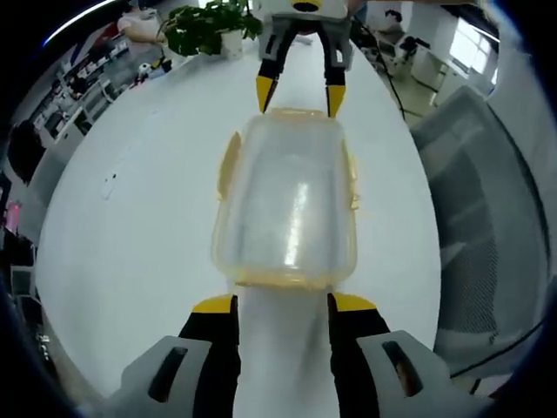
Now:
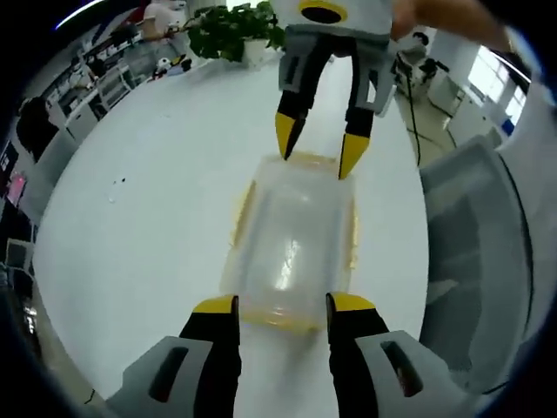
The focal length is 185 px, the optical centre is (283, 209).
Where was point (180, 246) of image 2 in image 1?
[174, 219]
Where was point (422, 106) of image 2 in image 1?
[407, 84]
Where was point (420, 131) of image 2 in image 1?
[408, 108]
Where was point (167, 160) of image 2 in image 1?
[157, 146]
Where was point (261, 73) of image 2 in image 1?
[242, 61]
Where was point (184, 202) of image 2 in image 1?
[176, 177]
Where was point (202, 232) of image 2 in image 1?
[195, 201]
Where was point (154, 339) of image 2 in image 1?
[153, 325]
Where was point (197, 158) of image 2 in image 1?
[187, 138]
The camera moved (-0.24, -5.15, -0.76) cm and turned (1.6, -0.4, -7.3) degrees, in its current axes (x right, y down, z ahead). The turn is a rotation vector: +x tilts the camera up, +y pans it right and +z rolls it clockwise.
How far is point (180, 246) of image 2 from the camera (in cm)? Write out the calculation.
In image 1: (174, 219)
Lens distortion: too large to triangulate
Estimated depth ~ 22.6 cm
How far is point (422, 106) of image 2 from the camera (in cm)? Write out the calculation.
In image 1: (407, 84)
Lens distortion: too large to triangulate
Estimated depth ~ 201.1 cm
